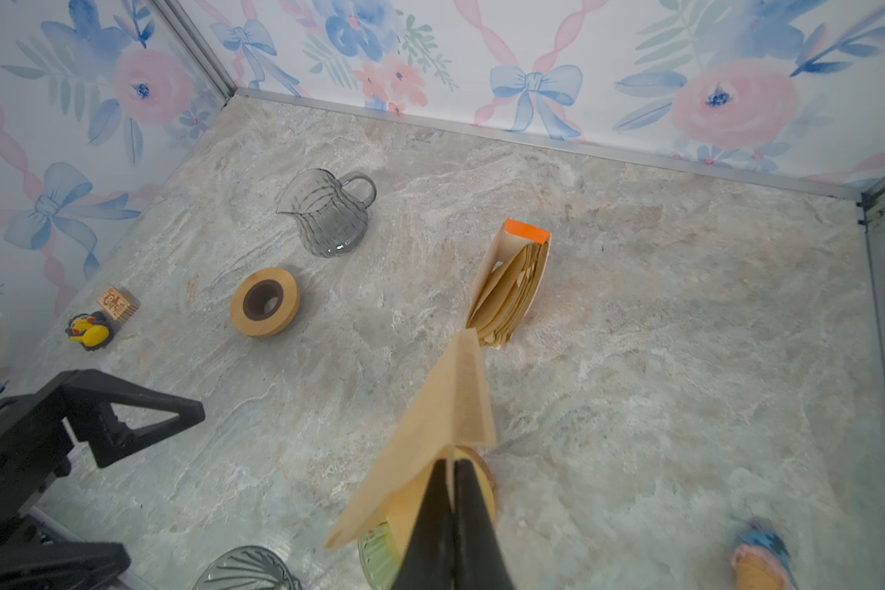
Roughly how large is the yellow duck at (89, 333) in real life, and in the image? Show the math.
Physical size: about 5.7 cm
Opposite edges: (82, 313), (95, 349)
Apparent size = sqrt((95 - 82)^2 + (349 - 313)^2) = 38 px
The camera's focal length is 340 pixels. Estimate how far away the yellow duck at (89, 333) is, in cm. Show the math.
Depth = focal length * physical size / apparent size = 340 * 5.7 / 38 = 51.0 cm
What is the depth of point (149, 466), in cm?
44.5
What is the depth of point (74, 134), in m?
0.585
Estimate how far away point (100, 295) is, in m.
0.572
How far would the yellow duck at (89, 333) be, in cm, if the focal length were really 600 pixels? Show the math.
Depth = focal length * physical size / apparent size = 600 * 5.7 / 38 = 90.0 cm
